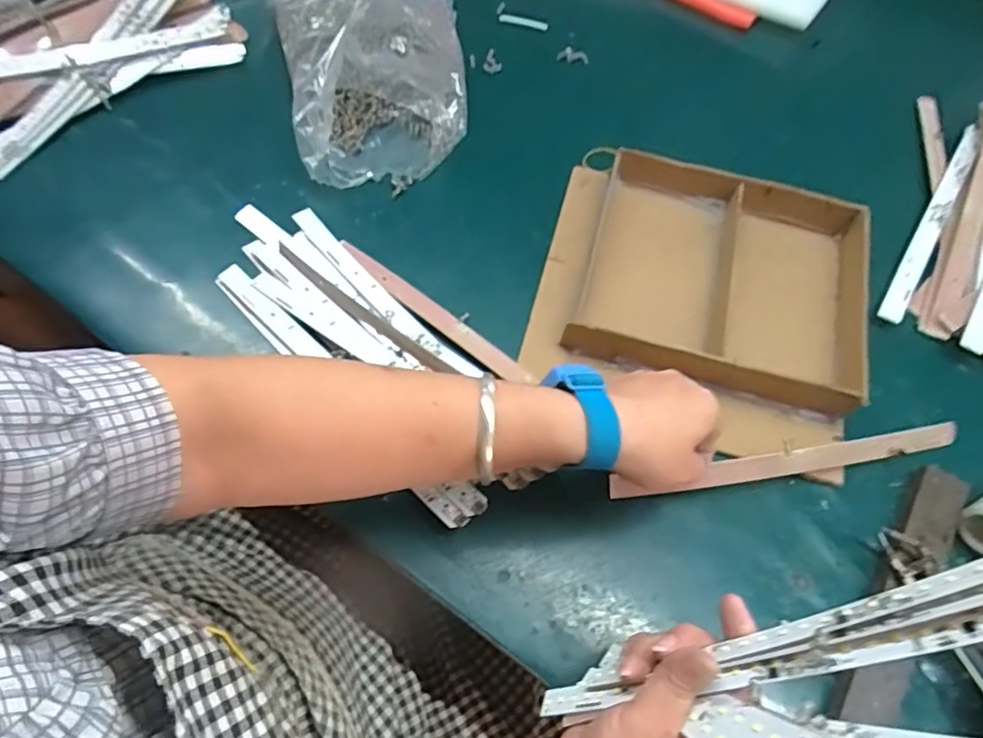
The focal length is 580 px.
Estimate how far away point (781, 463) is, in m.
0.410
